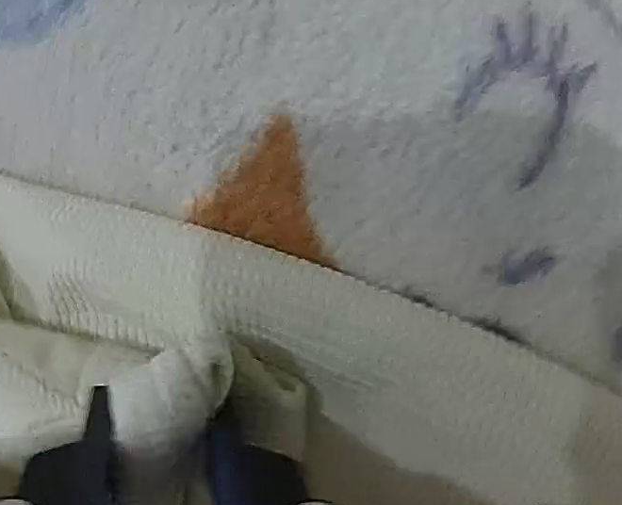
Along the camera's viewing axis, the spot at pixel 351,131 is 111 millimetres out.
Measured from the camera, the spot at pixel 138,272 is 132 millimetres away.
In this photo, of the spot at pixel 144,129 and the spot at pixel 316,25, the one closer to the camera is the spot at pixel 316,25.
